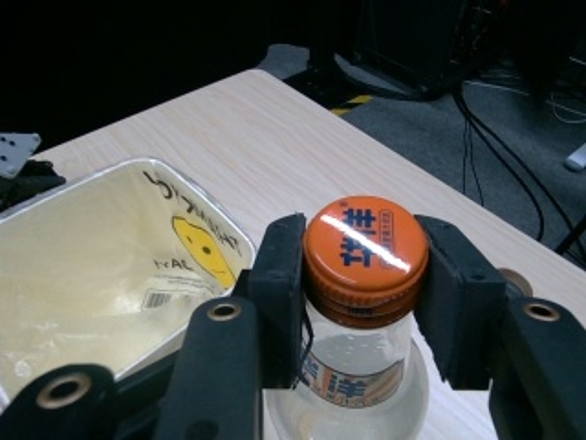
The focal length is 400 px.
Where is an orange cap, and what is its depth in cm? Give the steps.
Position in the image: (365, 246)
Edges: (366, 197), (366, 327)
Size in the image = 327 − 197 = 130 px
True size ≈ 3.0 cm
Depth = focal length × true size ÷ size in the image = 400 × 3.0 ÷ 130 = 9.2 cm
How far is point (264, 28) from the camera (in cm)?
160.1
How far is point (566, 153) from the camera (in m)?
1.603
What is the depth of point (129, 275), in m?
0.387
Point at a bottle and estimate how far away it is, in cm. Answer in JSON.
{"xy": [365, 325], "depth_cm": 8.4}
